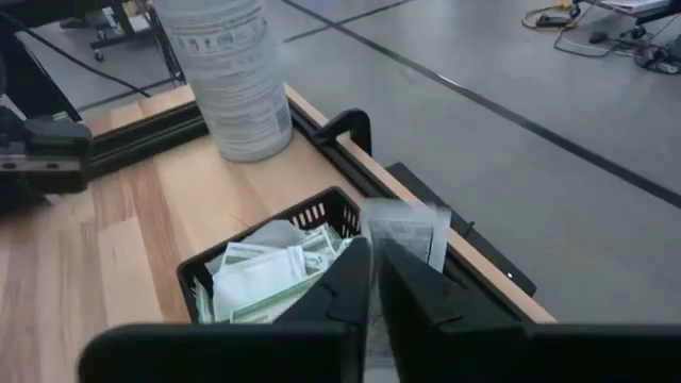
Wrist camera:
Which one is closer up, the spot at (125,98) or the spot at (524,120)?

The spot at (524,120)

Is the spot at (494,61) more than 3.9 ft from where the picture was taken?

Yes

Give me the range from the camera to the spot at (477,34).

Roughly 8.8 ft

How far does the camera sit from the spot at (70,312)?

Roughly 1.0 ft

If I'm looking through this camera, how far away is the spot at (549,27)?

Roughly 8.7 ft

